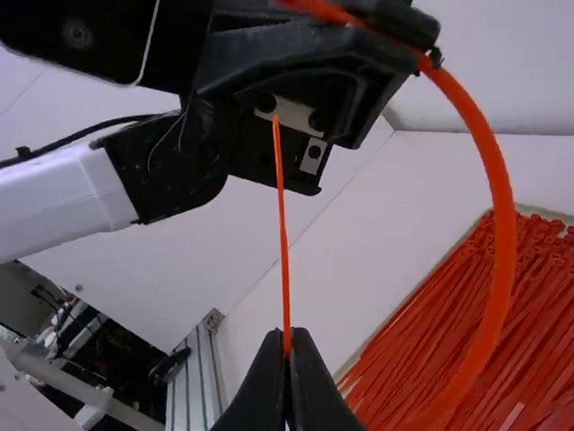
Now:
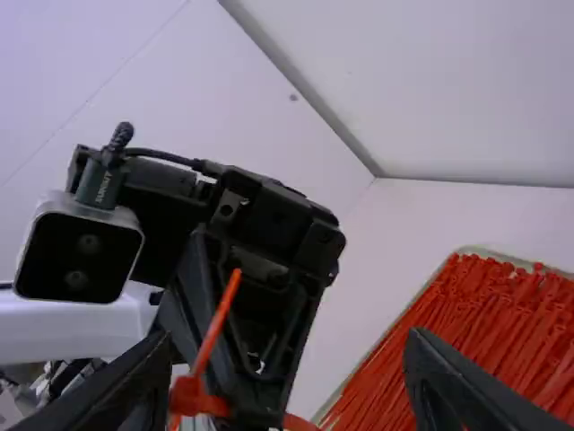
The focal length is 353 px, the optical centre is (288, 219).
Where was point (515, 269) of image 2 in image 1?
[565, 228]
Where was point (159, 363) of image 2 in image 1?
on the gripper
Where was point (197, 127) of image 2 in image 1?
hidden
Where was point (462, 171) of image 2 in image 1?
[497, 121]
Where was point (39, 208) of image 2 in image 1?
moved
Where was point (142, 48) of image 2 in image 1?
out of view
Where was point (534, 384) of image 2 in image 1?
out of view
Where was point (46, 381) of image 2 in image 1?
[53, 333]
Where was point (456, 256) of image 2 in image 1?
[492, 213]
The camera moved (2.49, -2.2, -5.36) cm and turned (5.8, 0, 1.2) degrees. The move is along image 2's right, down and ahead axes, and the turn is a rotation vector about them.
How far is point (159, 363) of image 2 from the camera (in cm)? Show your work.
Same point in image 1: it moves with the camera, so can't triangulate
Estimated depth ≈ 8.6 cm
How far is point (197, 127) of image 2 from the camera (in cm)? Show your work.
Same point in image 1: hidden, so can't triangulate
Estimated depth ≈ 79.5 cm
